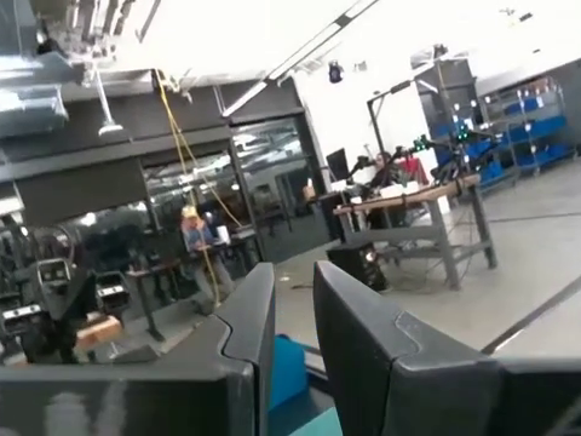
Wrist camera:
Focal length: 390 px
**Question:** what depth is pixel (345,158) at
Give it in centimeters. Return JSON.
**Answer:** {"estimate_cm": 429.4}

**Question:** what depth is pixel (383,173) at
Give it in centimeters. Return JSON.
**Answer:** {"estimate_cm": 402.4}

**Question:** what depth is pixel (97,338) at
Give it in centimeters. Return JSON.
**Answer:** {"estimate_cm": 156.3}

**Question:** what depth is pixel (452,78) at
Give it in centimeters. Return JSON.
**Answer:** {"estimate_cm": 513.8}

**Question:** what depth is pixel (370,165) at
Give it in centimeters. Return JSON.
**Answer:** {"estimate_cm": 409.9}

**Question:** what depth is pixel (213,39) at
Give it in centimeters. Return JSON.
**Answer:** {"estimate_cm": 398.9}

